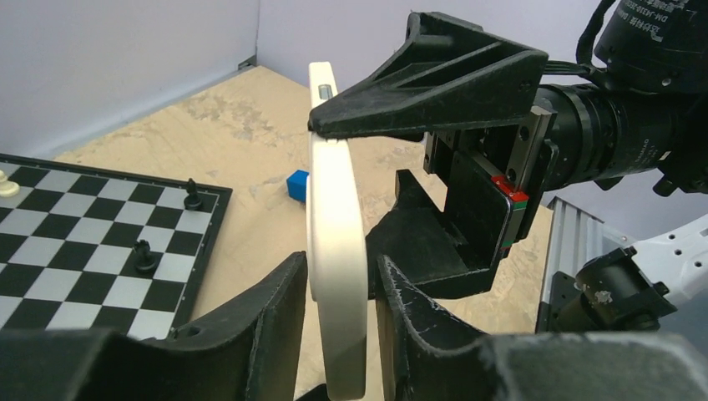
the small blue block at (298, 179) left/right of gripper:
Left.
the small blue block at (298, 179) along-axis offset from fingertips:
30 cm.
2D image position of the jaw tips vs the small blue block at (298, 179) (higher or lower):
Lower.
